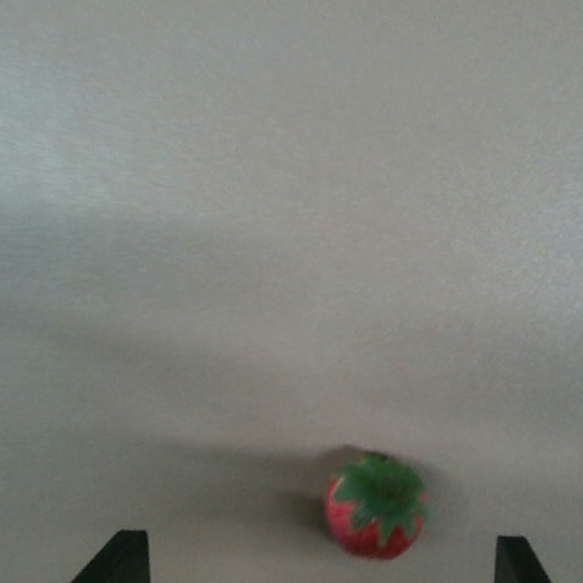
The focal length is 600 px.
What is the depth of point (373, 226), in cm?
18.8
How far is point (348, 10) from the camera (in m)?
0.179
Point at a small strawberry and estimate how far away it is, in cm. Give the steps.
Pixel: (375, 498)
Edge pixels: (329, 484), (419, 529)
Size in pixels = sqrt((419 - 329)^2 + (529 - 484)^2) = 101 px
Real size: about 3.0 cm
Depth = focal length * real size / size in pixels = 600 * 3.0 / 101 = 17.8 cm
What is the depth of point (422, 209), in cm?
18.8
